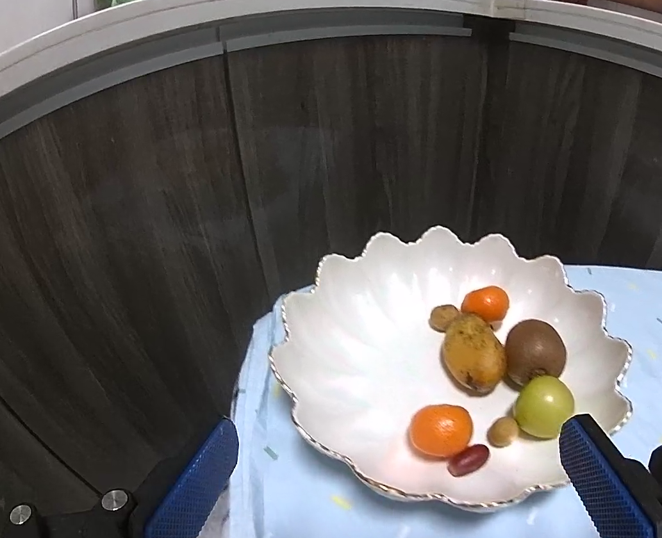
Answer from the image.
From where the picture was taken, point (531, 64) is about 501 mm away.
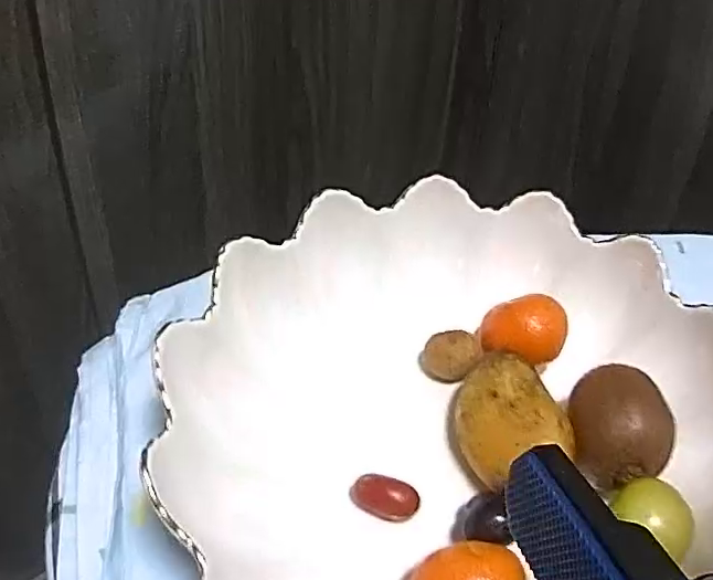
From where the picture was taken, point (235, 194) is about 527 mm away.
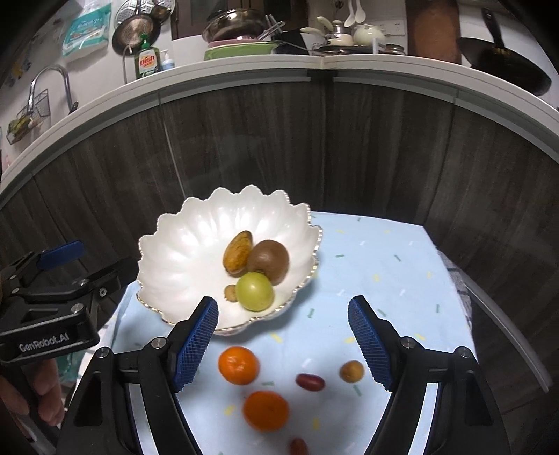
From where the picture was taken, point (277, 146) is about 559 mm away.
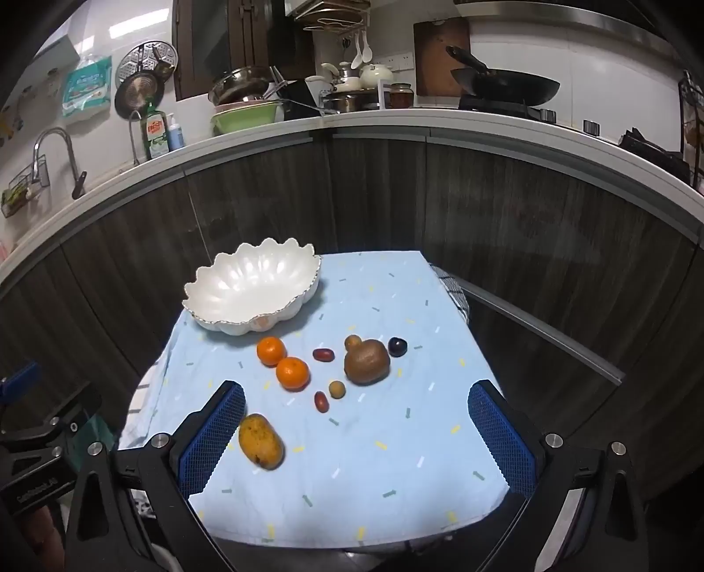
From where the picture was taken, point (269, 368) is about 399 mm away.
